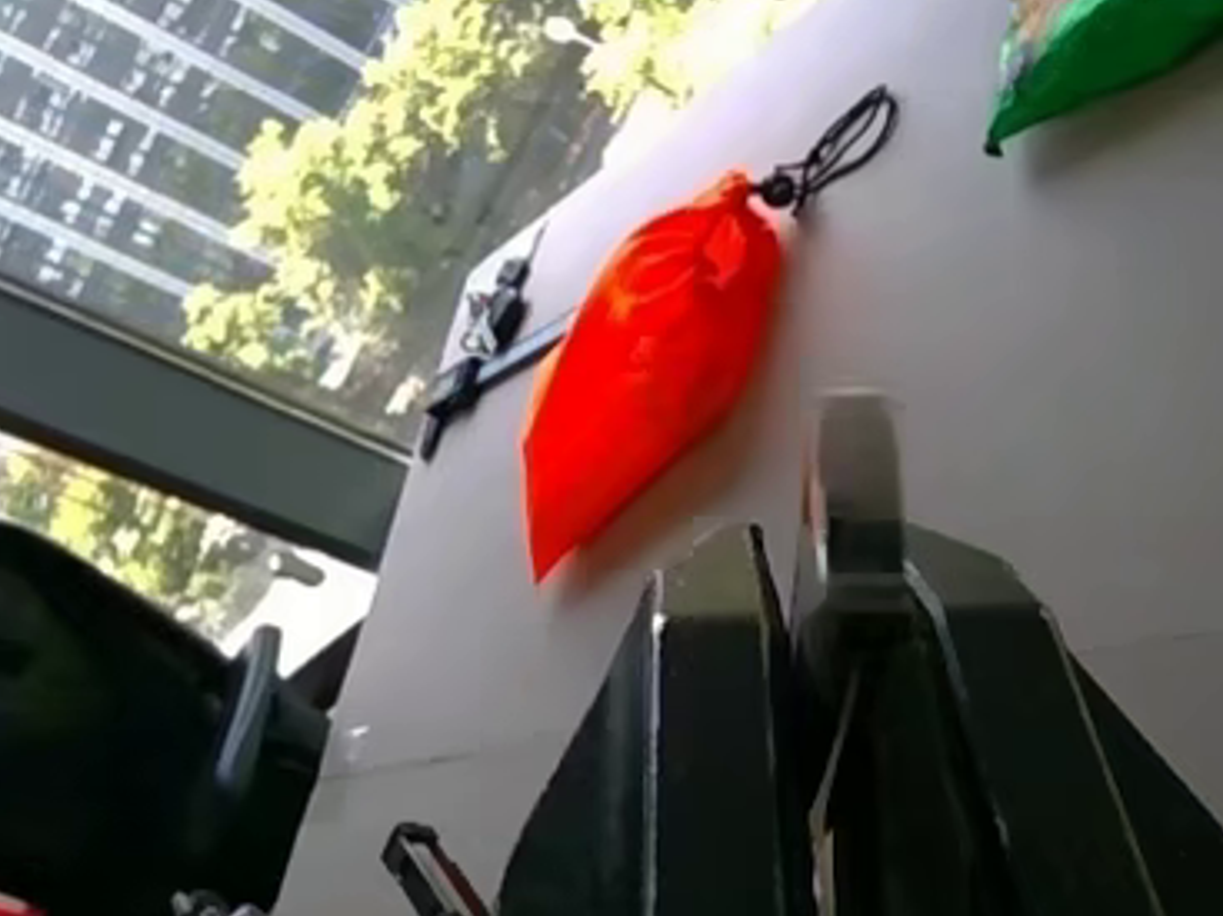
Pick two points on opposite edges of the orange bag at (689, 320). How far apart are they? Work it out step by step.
True size ≈ 8.0 cm
Opposite edges: (603, 266), (756, 362)
Apparent size = sqrt((756 - 603)^2 + (362 - 266)^2) = 181 px
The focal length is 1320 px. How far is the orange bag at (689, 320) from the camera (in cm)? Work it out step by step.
Distance = focal length * true size / apparent size = 1320 * 8.0 / 181 = 58.3 cm
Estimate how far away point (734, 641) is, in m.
0.079
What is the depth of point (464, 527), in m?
0.804
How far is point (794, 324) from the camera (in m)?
0.568
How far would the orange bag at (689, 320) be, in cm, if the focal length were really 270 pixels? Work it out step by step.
Distance = focal length * true size / apparent size = 270 * 8.0 / 181 = 11.9 cm
